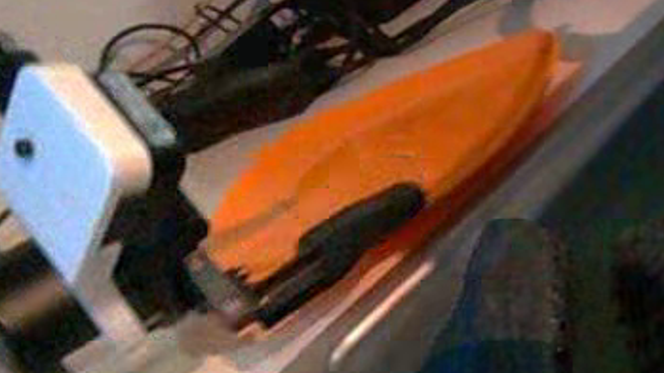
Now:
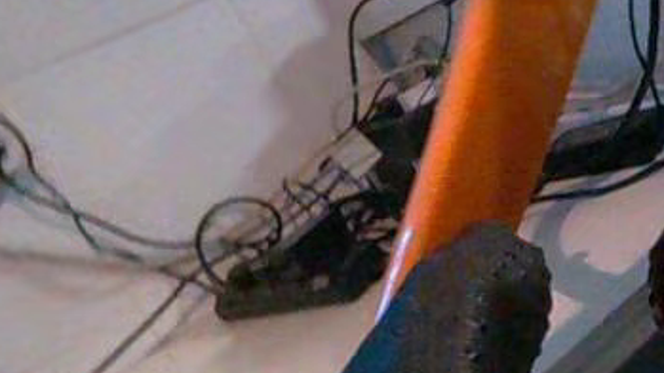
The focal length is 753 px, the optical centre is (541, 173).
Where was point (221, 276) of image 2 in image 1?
hidden
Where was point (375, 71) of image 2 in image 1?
out of view
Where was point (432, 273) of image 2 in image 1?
on the gripper
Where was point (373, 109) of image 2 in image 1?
out of view
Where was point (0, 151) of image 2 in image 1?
out of view
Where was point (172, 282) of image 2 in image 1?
hidden
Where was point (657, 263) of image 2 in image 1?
on the gripper
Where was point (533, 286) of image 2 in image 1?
on the gripper
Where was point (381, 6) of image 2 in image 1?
out of view
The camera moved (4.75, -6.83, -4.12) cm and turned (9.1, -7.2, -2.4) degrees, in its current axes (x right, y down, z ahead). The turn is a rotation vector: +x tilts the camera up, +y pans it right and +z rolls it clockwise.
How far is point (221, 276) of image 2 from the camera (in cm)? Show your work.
Same point in image 1: hidden, so can't triangulate
Estimated depth ≈ 83.4 cm
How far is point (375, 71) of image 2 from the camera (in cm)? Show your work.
Same point in image 1: out of view, so can't triangulate
Estimated depth ≈ 96.7 cm
